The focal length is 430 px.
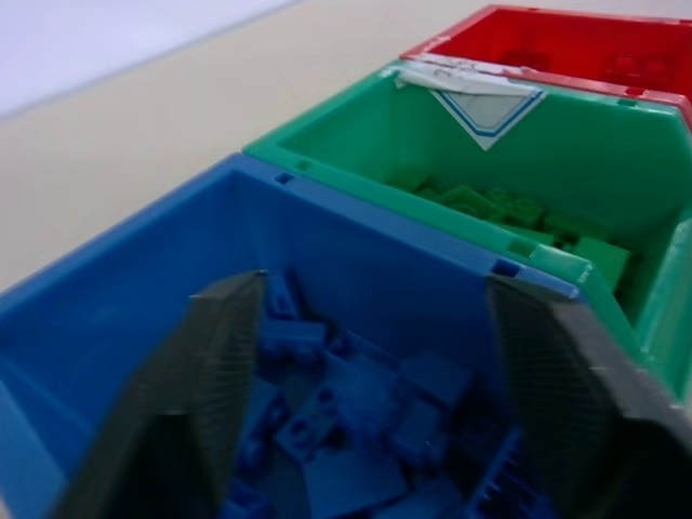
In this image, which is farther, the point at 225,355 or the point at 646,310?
the point at 646,310

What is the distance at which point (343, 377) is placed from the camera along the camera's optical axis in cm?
17.5

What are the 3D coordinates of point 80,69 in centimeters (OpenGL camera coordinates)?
(-29.0, 20.9, -46.0)

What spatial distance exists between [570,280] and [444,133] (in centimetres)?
16.3

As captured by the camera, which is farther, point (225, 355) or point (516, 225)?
point (516, 225)

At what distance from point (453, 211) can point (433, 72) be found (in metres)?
0.13

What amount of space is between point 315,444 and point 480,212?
0.15 metres

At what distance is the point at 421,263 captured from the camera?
144 millimetres

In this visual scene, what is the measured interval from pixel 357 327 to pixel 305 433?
5.5 cm

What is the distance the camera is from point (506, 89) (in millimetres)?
223

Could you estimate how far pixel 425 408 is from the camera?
156 mm

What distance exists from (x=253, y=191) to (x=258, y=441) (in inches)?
4.02

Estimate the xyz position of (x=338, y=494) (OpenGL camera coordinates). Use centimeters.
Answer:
(-0.2, -8.2, -14.9)

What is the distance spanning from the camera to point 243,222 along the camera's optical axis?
0.20 m

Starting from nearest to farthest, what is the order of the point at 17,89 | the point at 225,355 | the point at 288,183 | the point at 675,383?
the point at 225,355 → the point at 675,383 → the point at 288,183 → the point at 17,89

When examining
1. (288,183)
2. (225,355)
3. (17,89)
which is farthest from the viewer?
(17,89)

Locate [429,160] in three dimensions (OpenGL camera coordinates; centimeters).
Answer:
(5.4, 6.5, -27.6)

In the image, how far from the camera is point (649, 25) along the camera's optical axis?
0.27 metres

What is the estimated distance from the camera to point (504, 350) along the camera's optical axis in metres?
0.09

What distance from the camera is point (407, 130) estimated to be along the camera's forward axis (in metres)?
0.27

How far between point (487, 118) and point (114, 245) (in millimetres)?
199

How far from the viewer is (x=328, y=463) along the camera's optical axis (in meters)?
0.16

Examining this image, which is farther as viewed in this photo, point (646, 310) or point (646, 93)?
point (646, 93)
